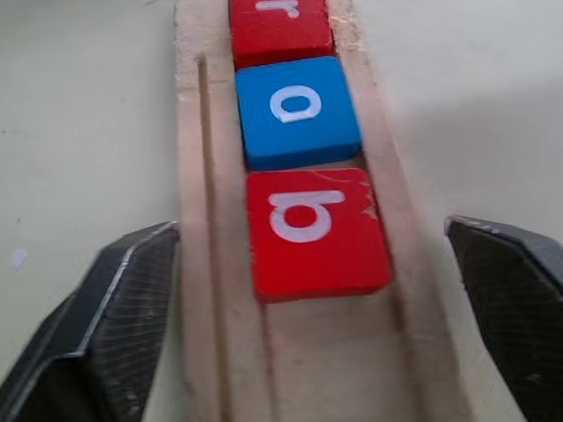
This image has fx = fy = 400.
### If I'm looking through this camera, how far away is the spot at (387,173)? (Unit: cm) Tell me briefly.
The distance from the camera to the spot at (387,173) is 10.6cm.

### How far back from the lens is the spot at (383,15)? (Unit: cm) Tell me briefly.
The spot at (383,15) appears at a camera distance of 13.3cm.

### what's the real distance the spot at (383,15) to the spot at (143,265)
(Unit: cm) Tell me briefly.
As the crow flies, the spot at (383,15) to the spot at (143,265) is 11.3cm.

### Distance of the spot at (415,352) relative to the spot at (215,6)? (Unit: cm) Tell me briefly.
The distance from the spot at (215,6) to the spot at (415,352) is 12.1cm.

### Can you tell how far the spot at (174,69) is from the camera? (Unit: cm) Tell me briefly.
Along the camera's viewing axis, the spot at (174,69) is 12.5cm out.

